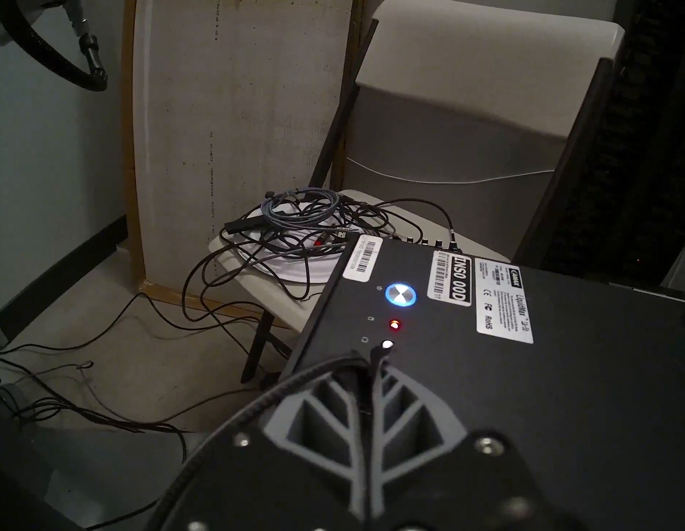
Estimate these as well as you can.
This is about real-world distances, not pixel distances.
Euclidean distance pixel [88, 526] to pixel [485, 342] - 80.3 cm.
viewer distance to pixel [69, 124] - 99.9 cm.
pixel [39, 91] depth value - 85.5 cm.
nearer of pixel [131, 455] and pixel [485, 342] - Pixel [485, 342].
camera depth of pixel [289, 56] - 80.3 cm.
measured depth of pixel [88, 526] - 54.1 cm.
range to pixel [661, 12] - 53.0 cm.
